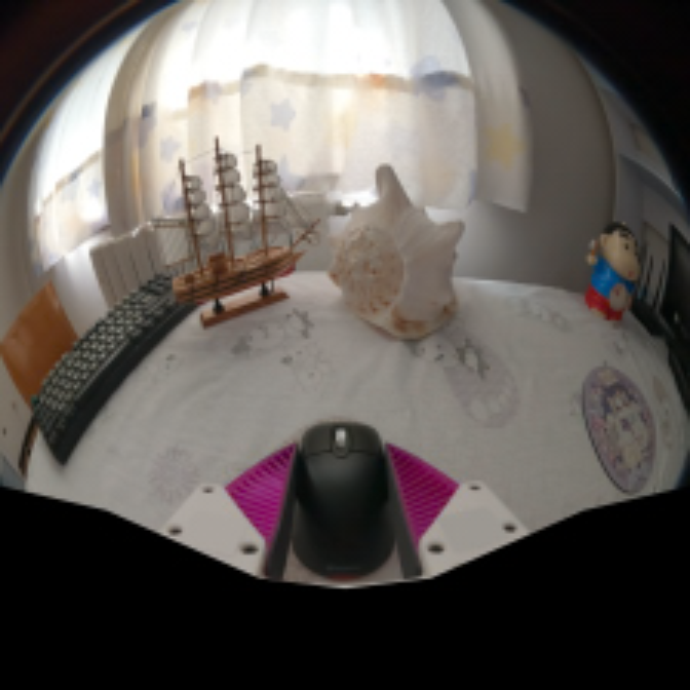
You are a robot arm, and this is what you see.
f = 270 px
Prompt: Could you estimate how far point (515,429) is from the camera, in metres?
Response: 0.211m

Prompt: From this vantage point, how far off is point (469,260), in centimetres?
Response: 65.0cm

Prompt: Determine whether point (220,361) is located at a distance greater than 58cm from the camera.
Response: No

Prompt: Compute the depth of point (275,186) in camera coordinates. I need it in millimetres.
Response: 287mm

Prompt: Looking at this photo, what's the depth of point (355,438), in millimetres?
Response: 143mm

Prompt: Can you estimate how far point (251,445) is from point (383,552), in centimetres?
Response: 13.9cm

